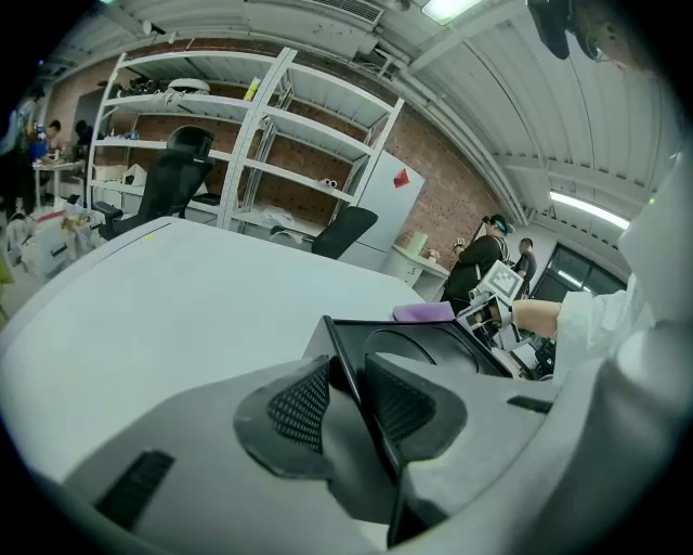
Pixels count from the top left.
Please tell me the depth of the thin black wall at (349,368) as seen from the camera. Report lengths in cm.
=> 10.1 cm, roughly.
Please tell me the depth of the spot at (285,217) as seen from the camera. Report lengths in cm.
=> 140.3 cm, roughly.
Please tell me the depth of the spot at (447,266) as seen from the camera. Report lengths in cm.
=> 291.0 cm, roughly.
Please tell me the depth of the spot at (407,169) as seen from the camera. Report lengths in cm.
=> 129.8 cm, roughly.
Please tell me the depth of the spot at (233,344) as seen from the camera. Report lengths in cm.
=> 15.8 cm, roughly.
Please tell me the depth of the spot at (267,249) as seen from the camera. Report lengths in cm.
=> 37.8 cm, roughly.
